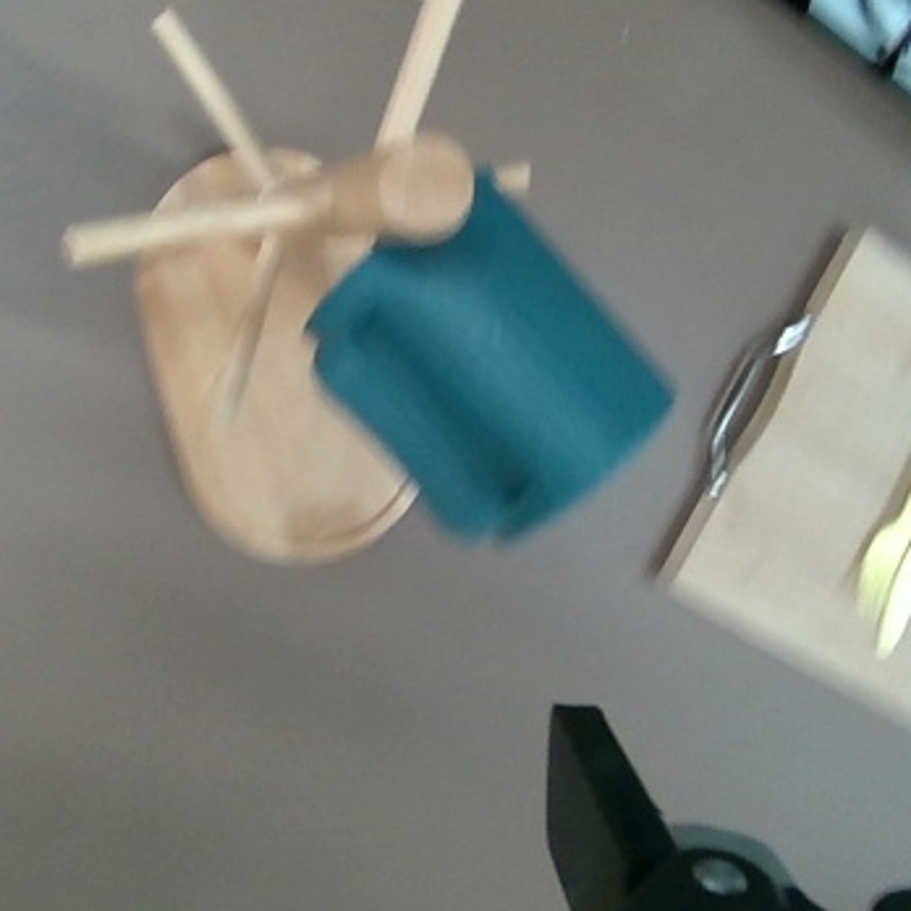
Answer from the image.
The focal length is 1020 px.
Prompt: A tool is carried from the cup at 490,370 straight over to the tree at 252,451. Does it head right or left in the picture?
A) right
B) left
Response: B

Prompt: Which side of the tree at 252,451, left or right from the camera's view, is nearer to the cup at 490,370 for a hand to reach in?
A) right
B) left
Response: A

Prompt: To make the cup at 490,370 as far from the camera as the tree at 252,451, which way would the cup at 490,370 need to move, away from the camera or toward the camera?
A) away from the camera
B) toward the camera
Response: A

